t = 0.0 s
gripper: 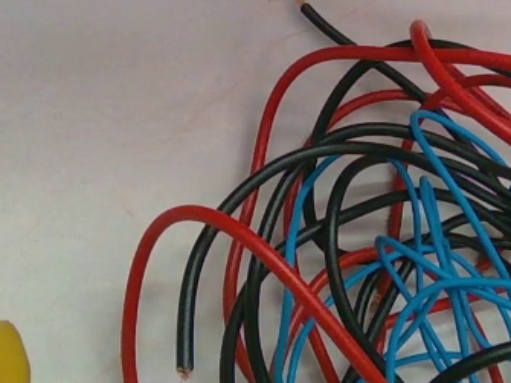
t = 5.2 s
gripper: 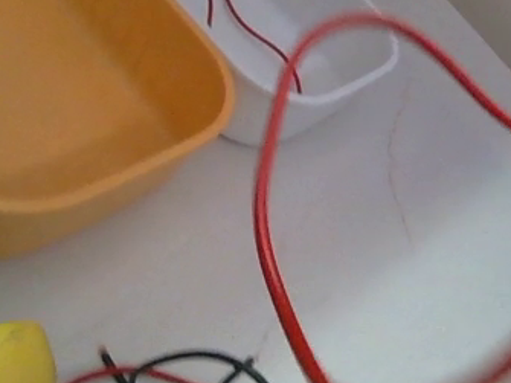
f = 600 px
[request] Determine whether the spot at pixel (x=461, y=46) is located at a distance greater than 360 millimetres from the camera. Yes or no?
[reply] yes
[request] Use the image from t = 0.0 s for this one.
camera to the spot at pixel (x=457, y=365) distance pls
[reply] 113 millimetres, roughly.
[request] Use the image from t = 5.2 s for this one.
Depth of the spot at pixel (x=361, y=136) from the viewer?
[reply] Roughly 446 millimetres from the viewpoint.
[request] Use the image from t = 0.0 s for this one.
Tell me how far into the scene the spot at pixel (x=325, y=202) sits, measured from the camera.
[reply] Roughly 168 millimetres.
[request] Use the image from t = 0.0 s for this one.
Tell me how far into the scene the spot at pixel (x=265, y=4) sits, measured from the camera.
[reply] The spot at pixel (x=265, y=4) sits about 171 millimetres away.
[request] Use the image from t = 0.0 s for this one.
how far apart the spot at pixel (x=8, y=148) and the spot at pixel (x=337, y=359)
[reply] Around 100 millimetres.
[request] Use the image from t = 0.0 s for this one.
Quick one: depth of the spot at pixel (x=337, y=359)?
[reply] 166 millimetres or so.
